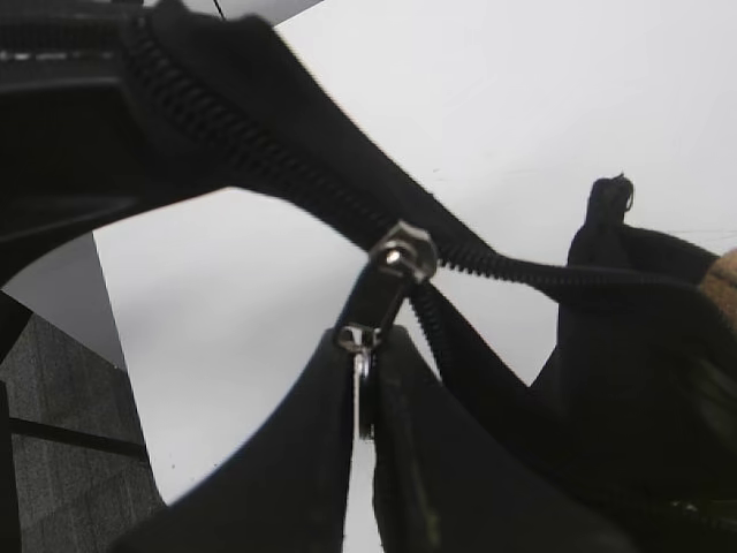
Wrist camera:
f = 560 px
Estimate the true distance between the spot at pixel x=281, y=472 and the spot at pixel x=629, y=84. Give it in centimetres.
The straight-line distance between the spot at pixel x=281, y=472 and the spot at pixel x=629, y=84 is 44.5 centimetres.

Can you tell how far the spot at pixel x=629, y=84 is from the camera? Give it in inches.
The camera is separated from the spot at pixel x=629, y=84 by 17.0 inches.

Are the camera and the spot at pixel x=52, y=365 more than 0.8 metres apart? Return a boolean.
True

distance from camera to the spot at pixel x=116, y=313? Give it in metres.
Measured from the camera, the spot at pixel x=116, y=313 is 0.439 metres away.

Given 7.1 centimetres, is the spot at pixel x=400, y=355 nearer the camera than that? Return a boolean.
False

